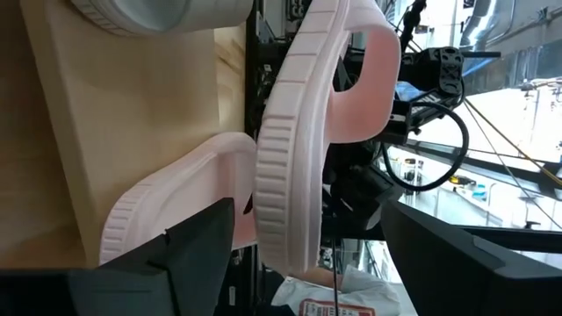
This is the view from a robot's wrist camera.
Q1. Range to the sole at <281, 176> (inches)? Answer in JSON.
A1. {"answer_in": 4.4}

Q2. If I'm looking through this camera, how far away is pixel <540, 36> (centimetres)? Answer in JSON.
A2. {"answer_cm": 260.4}

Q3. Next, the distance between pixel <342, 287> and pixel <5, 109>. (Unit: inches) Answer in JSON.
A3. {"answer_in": 60.2}

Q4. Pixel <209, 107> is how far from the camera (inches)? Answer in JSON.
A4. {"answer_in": 11.9}

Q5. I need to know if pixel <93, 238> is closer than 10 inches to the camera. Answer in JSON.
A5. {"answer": true}

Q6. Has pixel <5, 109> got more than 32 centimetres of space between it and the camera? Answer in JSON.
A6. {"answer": false}

